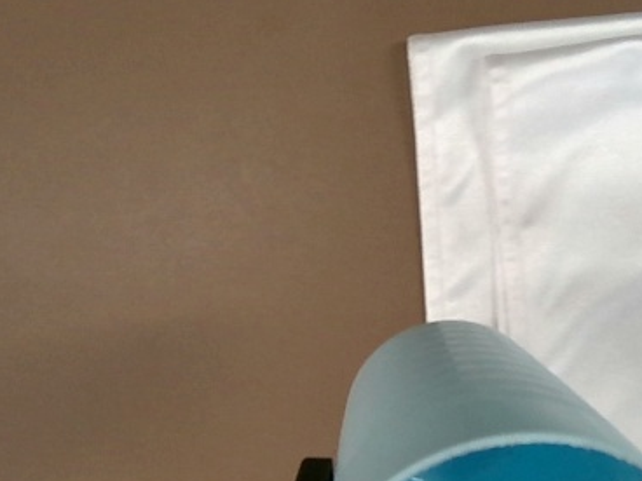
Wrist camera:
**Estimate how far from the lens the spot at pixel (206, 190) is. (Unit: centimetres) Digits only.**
40.9

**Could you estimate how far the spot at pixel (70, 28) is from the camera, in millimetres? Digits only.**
415

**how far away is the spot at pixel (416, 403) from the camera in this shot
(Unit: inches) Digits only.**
5.2

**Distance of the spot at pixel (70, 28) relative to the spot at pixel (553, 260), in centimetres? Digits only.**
31.6

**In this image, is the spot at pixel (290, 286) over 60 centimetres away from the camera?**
No.

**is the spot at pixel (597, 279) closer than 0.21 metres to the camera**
No.

